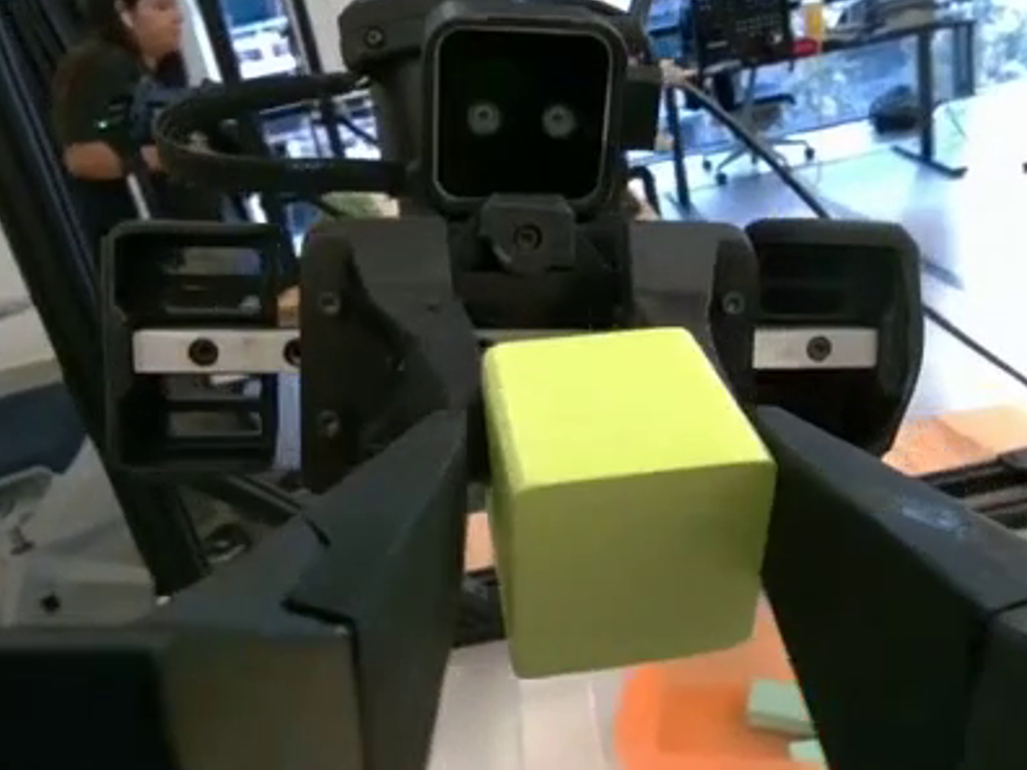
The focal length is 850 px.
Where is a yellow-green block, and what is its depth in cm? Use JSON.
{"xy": [634, 467], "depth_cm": 8.8}
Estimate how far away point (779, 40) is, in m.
4.307
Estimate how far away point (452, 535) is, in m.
0.089
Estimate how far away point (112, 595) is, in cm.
219.4
